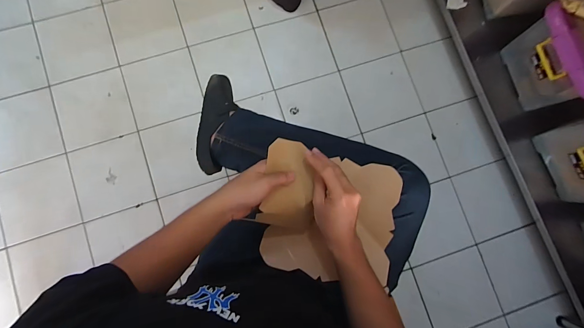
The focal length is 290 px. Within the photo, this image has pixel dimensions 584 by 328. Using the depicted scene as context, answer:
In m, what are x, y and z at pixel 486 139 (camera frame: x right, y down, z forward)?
(0.770, -0.096, 1.138)

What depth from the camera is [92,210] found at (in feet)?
3.629

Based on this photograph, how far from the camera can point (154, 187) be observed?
3.713 feet

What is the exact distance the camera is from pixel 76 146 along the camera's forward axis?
1129 millimetres

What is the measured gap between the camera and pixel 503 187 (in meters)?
1.134

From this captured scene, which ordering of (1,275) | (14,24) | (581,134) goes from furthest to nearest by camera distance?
(14,24) > (1,275) > (581,134)

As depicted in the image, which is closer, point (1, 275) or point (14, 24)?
point (1, 275)

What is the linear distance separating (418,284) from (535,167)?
24.43 inches

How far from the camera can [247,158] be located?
2.076ft

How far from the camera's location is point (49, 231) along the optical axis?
1.076m

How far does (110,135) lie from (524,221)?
5.380ft

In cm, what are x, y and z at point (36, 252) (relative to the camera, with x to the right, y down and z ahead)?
(-93.7, 32.6, 105.3)

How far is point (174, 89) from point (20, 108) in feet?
1.917

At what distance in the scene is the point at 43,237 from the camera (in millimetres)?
1064

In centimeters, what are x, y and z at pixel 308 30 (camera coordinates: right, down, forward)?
(7.1, -57.0, 122.8)

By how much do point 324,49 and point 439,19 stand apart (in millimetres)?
487

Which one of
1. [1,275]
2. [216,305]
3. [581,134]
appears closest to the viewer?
[216,305]

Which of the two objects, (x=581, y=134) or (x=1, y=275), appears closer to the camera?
(x=581, y=134)

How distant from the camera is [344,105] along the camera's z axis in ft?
3.945

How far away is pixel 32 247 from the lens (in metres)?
1.056

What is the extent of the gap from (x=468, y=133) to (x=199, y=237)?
3.752 ft

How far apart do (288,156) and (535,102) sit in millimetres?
1063

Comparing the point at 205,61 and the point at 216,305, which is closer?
the point at 216,305
